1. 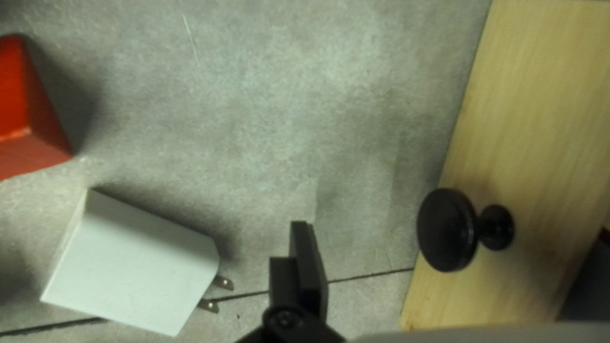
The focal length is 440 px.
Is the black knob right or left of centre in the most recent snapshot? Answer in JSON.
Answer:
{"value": "right"}
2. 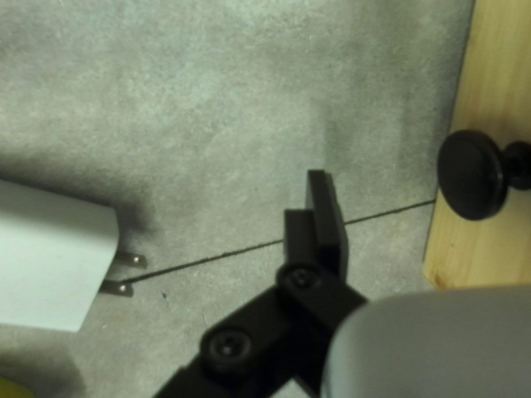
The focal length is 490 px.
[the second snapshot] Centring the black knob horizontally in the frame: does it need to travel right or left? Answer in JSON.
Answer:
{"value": "left"}
